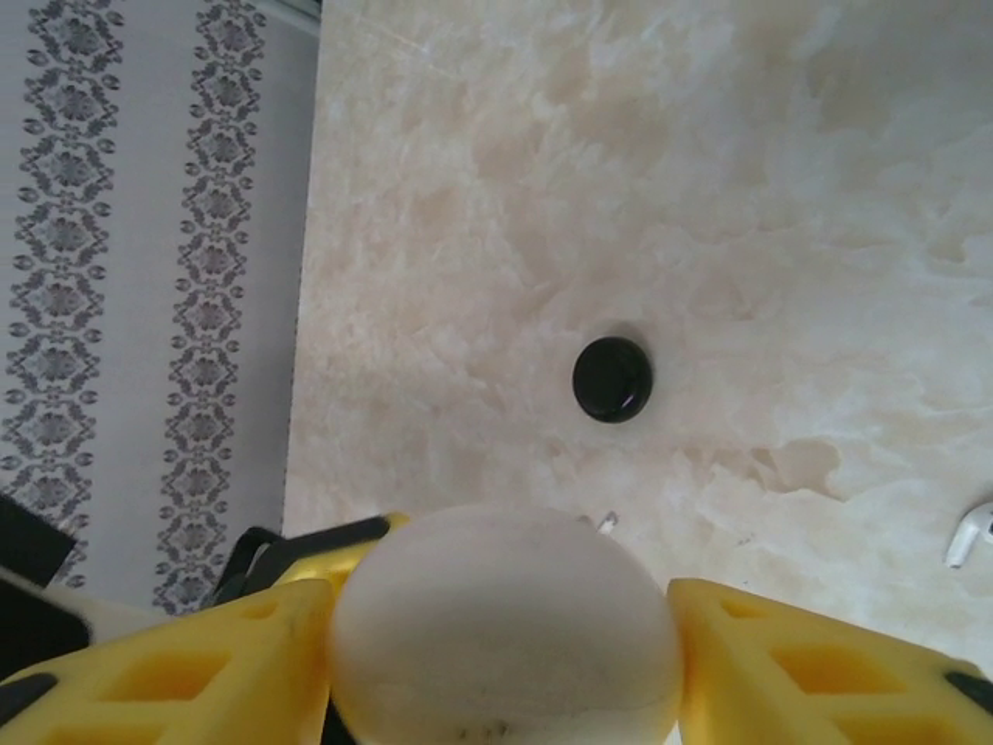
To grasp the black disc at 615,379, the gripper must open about 4.6 cm.
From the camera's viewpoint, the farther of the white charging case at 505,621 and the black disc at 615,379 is the black disc.
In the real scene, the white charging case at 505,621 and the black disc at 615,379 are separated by 27.0 cm, point to point.
